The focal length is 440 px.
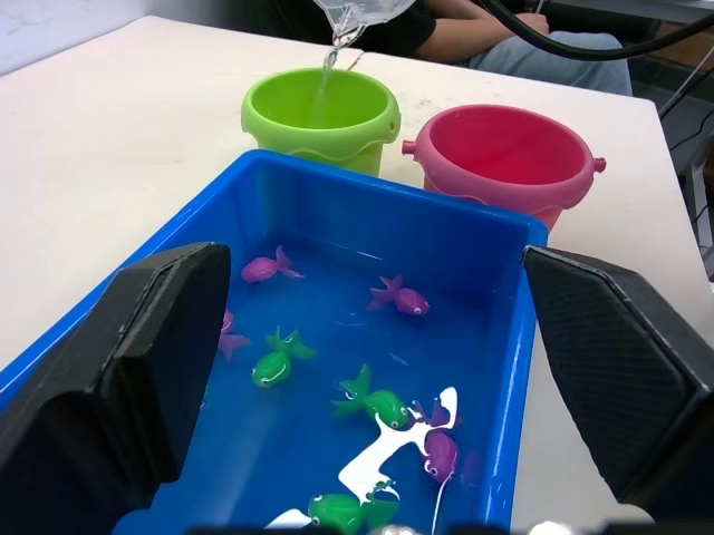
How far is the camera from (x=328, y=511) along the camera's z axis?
19.5 centimetres

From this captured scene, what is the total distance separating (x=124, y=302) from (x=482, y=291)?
251mm

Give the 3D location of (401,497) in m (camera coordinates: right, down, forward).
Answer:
(0.021, 0.110, 0.208)

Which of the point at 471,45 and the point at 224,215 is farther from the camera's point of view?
the point at 471,45

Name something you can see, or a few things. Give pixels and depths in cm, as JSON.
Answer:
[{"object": "green bucket", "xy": [320, 115], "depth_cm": 38.2}]

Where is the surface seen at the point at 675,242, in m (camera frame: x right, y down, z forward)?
(0.282, -0.020, 0.387)

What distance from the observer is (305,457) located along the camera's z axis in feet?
0.722

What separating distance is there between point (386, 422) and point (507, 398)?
77 mm

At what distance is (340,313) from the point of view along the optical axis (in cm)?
28.5

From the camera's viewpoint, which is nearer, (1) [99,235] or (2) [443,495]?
(2) [443,495]

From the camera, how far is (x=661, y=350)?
61mm

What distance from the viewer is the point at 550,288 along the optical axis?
88 mm

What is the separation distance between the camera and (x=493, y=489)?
15.2 cm

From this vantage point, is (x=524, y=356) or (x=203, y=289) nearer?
(x=203, y=289)

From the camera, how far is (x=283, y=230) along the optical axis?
322 mm

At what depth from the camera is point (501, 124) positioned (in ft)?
1.135

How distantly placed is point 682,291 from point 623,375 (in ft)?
1.145

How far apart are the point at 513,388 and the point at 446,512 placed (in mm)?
70
